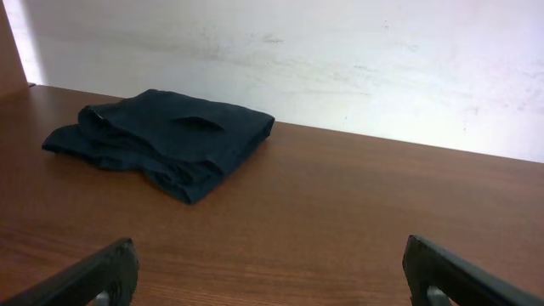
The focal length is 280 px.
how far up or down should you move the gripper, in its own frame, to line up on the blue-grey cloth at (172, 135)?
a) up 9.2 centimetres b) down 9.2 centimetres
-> b
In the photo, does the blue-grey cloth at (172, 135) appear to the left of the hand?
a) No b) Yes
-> b
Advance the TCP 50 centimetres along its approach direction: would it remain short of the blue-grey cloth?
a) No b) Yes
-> a
